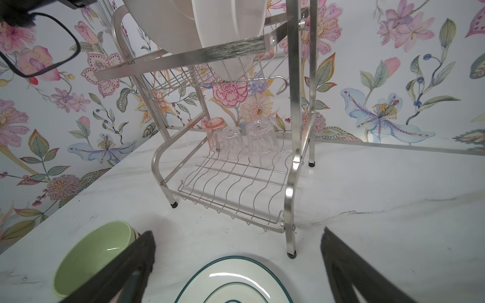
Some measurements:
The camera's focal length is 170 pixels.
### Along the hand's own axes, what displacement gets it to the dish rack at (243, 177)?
25 mm to the right, 211 mm down, 329 mm forward.

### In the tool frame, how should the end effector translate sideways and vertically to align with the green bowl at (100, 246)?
262 mm to the left, 230 mm down.

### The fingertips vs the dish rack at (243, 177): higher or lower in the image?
Lower.

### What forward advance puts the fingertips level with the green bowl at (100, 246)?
151 mm.

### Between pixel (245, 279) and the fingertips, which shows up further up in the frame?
The fingertips.

